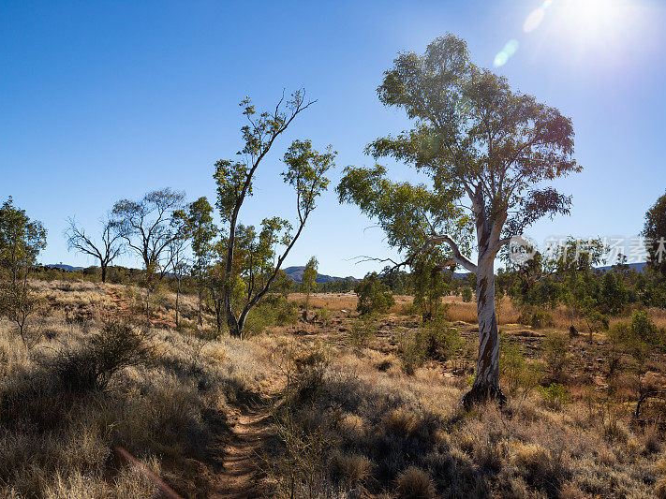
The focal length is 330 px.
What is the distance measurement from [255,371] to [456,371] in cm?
917

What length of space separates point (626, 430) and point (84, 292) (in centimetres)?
3323

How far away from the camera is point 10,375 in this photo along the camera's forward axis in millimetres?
6292

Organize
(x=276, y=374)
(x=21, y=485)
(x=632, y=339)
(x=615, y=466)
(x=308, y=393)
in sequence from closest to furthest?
(x=21, y=485), (x=615, y=466), (x=308, y=393), (x=276, y=374), (x=632, y=339)

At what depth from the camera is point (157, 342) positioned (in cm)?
1182

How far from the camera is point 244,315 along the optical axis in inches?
660

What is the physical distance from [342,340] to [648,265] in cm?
2014

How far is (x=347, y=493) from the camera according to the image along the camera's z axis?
15.1 ft

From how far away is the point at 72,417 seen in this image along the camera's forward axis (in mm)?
5367

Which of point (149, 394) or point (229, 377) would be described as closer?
point (149, 394)

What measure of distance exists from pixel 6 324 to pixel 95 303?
13.7m

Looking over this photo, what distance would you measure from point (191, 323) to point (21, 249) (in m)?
11.0

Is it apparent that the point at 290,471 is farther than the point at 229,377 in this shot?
No

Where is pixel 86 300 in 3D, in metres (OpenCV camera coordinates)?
(-17.45, 3.60, 23.65)

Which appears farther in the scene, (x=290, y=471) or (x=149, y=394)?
(x=149, y=394)

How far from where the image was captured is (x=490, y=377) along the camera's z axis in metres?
8.84

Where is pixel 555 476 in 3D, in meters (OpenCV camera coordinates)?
(3.63, 3.68, 5.19)

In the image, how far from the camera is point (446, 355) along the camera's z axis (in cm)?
1807

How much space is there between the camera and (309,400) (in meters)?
8.61

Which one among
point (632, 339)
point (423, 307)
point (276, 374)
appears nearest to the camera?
point (276, 374)

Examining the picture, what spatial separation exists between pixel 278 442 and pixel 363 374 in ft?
18.8

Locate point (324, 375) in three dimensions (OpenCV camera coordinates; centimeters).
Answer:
(-26, 405, 1044)

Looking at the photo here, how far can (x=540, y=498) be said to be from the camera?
464 cm
